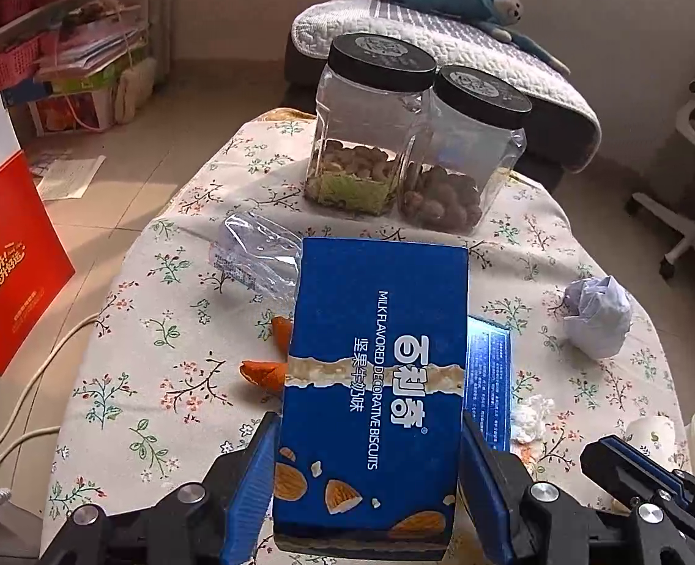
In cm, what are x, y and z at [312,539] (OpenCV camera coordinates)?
(-1.2, 7.6, 9.4)

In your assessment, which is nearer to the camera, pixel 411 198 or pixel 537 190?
pixel 411 198

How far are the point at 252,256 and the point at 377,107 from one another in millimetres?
156

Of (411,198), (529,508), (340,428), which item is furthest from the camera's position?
(411,198)

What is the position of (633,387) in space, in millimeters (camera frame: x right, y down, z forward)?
(309, 104, 310)

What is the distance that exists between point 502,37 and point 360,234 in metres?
0.66

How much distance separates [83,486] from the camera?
7.18 inches

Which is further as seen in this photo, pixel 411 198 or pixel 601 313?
pixel 411 198

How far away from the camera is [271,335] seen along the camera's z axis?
284mm

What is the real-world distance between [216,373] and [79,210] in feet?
2.33

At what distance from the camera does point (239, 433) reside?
233mm

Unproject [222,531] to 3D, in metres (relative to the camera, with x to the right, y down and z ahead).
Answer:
(-0.027, 0.051, 0.063)

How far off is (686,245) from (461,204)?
3.896 ft

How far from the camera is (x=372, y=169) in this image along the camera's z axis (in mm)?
349

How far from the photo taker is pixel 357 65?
0.854ft

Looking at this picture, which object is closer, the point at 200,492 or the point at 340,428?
the point at 200,492

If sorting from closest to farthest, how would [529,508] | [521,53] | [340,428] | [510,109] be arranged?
1. [529,508]
2. [340,428]
3. [510,109]
4. [521,53]

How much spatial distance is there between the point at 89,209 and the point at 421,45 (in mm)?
740

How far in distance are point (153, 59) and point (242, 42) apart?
0.963ft

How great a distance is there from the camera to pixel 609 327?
0.951ft

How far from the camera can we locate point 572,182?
3.671 ft

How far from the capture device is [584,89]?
1.00m

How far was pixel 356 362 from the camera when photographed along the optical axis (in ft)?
0.35
